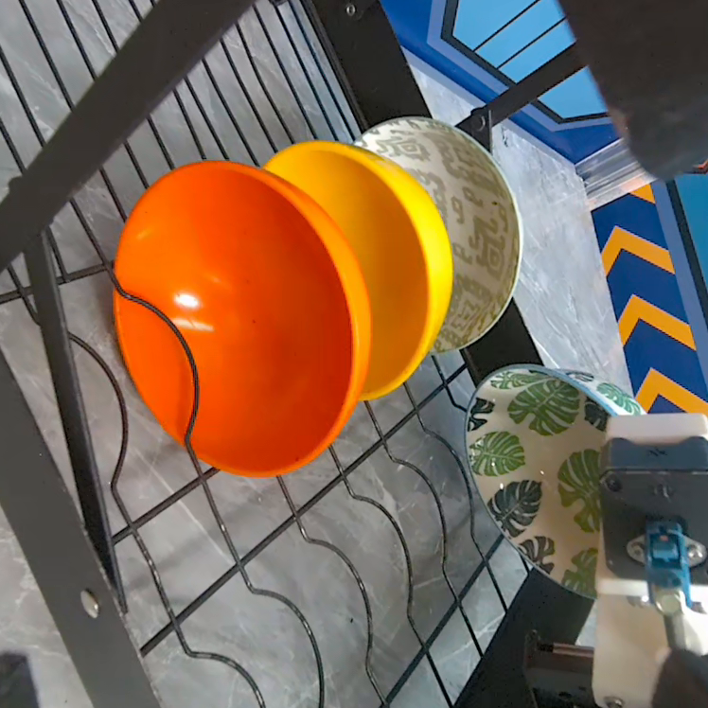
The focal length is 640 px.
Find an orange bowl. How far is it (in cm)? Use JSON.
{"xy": [237, 256], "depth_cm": 24.9}
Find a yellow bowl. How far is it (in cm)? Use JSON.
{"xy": [382, 208], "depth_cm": 25.4}
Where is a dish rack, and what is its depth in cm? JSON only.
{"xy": [28, 50], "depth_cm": 28.3}
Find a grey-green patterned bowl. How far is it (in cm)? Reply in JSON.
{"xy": [539, 414], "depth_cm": 34.2}
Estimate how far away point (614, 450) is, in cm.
18.9
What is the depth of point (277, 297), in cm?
25.3
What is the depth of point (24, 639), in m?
0.22
